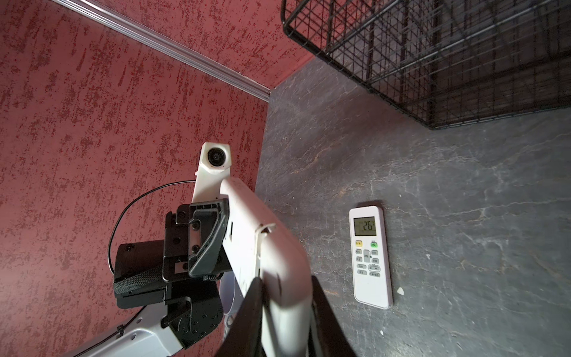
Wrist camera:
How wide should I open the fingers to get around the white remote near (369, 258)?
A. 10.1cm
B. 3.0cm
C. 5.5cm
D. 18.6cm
C
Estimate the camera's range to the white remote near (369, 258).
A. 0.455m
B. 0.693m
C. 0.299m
C
